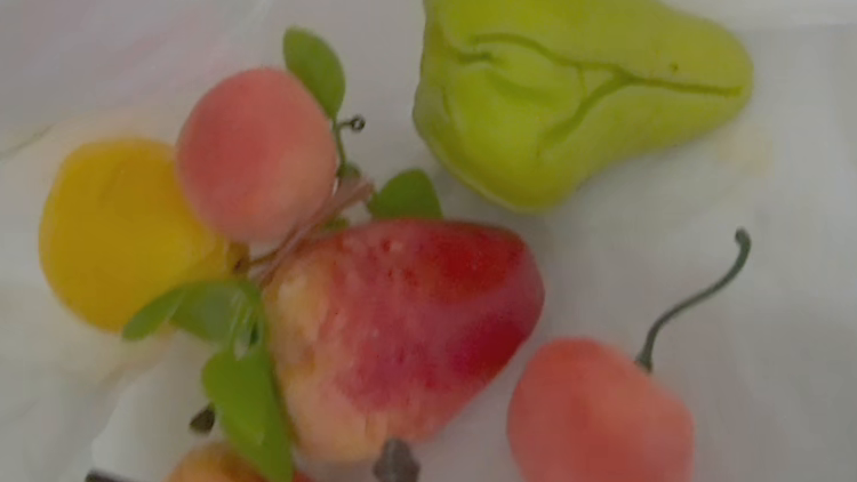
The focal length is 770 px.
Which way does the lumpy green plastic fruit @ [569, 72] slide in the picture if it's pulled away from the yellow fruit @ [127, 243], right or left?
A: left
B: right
B
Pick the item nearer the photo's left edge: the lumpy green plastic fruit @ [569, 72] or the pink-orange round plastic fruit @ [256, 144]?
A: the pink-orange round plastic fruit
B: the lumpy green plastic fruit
A
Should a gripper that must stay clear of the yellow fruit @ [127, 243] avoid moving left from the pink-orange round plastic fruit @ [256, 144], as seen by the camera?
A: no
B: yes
B
